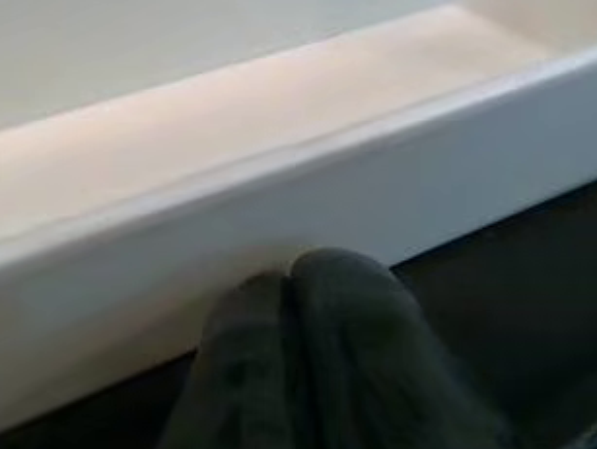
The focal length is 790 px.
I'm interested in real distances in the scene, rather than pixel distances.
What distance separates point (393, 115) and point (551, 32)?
0.307ft

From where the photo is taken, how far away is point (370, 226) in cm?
10.0

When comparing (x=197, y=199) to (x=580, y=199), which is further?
(x=580, y=199)

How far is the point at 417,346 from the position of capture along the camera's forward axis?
70 mm

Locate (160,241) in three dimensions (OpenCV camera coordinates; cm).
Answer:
(-1.4, 0.2, 7.7)

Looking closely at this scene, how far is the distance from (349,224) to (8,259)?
1.69 inches

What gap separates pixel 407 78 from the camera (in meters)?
0.15

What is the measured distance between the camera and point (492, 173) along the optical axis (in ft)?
0.36

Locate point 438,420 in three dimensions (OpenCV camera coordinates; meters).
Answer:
(0.011, 0.015, 0.063)

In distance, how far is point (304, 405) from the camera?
0.221 ft

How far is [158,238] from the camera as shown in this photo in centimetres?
7.6

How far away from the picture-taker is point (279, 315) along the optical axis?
7.7 centimetres

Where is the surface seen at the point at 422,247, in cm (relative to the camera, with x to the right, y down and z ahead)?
(1.8, 0.3, 11.6)

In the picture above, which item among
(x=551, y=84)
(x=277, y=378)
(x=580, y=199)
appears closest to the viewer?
(x=277, y=378)

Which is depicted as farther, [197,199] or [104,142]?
[104,142]

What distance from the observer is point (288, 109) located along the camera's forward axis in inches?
5.60

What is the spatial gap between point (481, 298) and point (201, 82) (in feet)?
0.21

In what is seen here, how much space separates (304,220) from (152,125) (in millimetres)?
55

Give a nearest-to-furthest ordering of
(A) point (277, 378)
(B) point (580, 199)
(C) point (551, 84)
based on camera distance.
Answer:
(A) point (277, 378) < (C) point (551, 84) < (B) point (580, 199)

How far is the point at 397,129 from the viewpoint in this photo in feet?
0.28

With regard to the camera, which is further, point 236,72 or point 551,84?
point 236,72

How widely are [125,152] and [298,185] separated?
5.3cm
